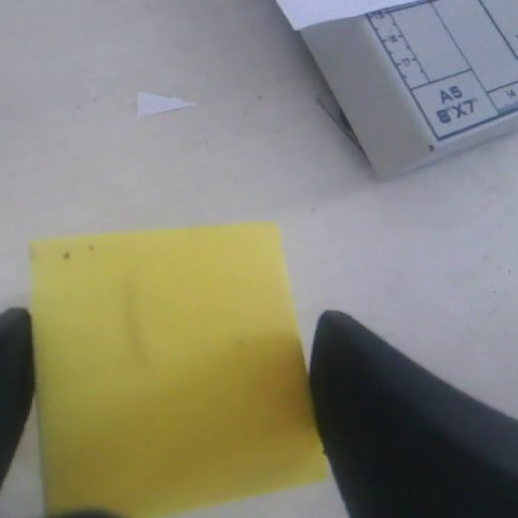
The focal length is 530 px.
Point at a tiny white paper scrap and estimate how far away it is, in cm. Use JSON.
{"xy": [162, 104], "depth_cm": 19.7}
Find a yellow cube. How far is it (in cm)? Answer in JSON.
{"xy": [166, 356], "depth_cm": 11.5}
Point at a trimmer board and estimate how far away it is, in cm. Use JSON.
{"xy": [403, 108], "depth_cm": 17.5}
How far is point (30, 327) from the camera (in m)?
0.115
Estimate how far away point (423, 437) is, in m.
0.078
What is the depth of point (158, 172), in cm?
18.8
